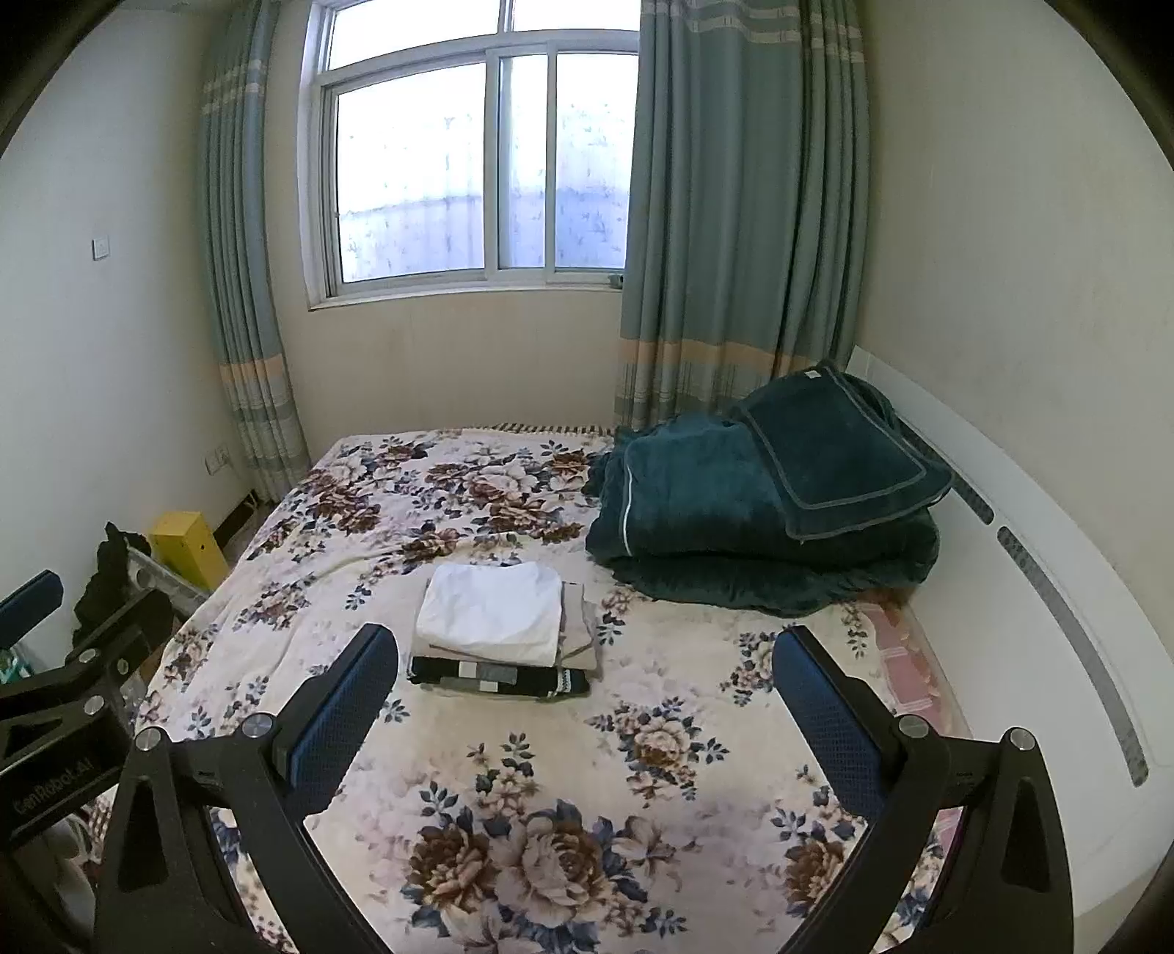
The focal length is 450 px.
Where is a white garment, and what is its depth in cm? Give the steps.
Position in the image: (503, 614)
Endpoints: (423, 602), (560, 617)
Span in the image = sqrt((560 - 423)**2 + (617 - 602)**2) = 138 px
True span ~ 22.6 cm
Distance from the camera = focal length * true span / span in the image = 450 * 22.6 / 138 = 73.7 cm
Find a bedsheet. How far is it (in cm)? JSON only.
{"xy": [662, 813], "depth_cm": 59.5}
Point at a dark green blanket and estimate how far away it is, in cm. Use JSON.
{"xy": [706, 501], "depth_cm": 92.7}
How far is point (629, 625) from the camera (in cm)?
92.8
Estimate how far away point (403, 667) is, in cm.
81.6
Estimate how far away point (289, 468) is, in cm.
191.8
